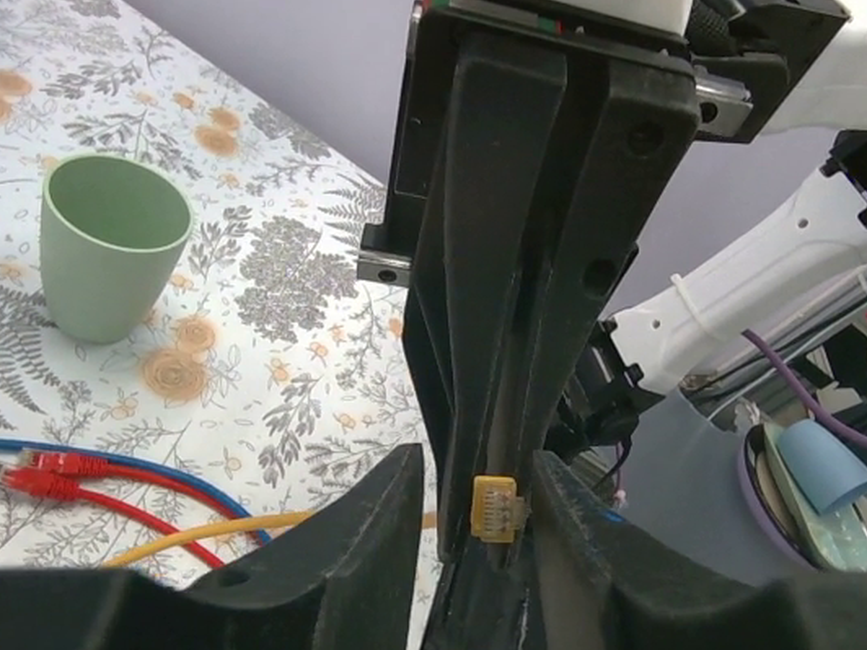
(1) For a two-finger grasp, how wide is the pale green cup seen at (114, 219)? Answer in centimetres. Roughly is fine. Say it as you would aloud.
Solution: Eight centimetres.
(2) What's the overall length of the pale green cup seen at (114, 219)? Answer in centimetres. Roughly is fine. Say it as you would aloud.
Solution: Twelve centimetres.
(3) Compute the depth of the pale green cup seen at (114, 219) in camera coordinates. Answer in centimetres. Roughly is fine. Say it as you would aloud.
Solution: Forty centimetres.
